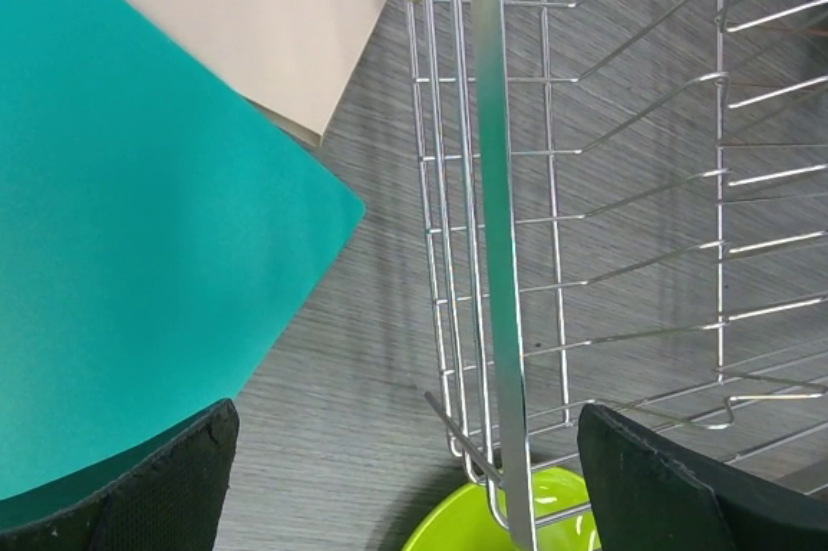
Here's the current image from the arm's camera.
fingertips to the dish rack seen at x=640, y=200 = 232mm
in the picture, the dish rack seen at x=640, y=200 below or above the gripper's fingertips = above
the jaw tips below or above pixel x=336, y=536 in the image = above
